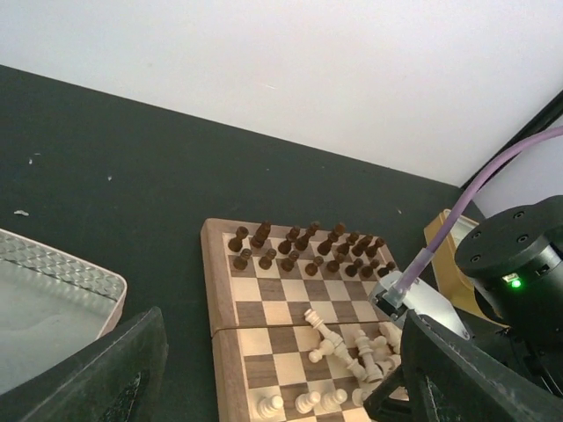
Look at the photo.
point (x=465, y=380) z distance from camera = 0.063 m
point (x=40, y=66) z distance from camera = 0.527 m
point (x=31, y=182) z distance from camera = 0.383 m
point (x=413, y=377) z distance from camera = 0.087 m
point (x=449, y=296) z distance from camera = 0.547 m
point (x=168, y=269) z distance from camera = 0.381 m
